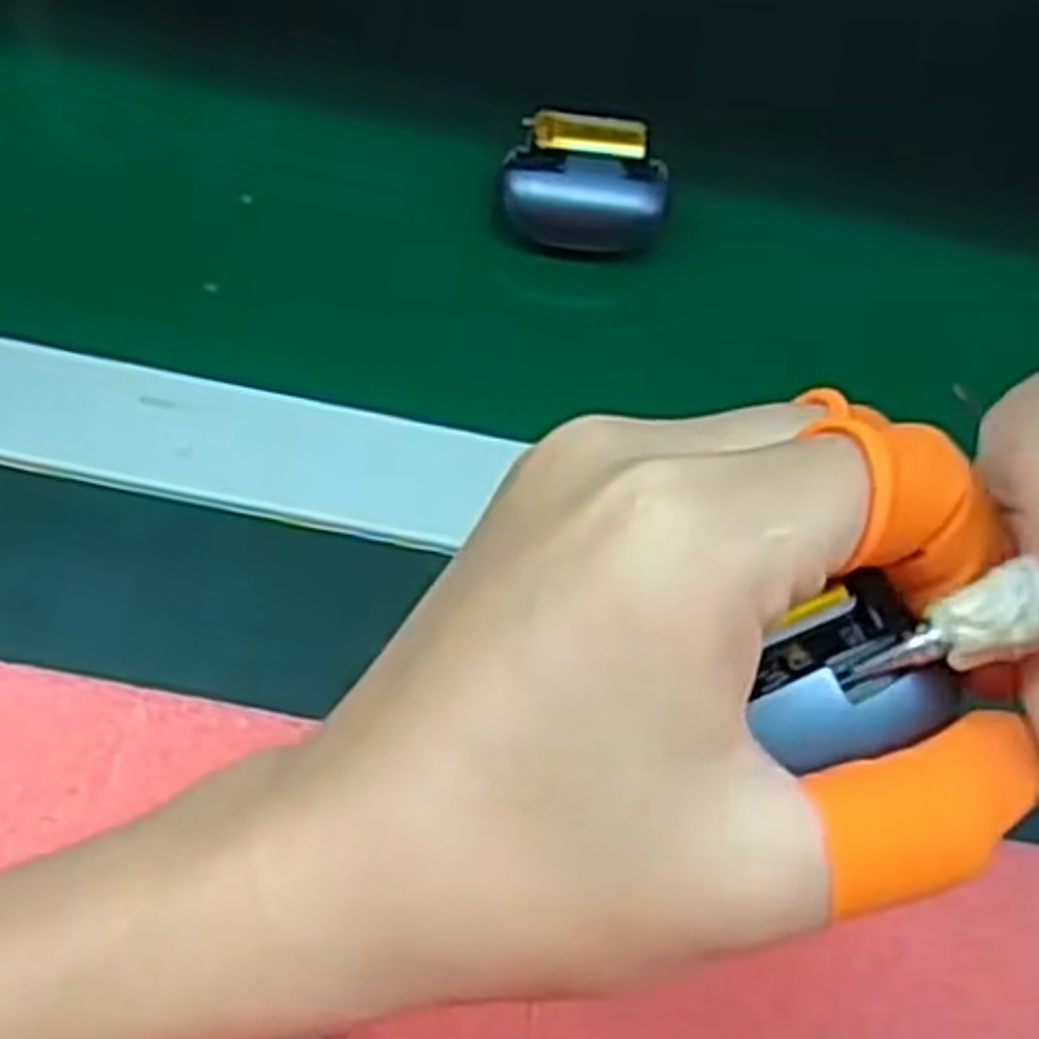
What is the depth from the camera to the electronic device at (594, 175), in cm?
44.2
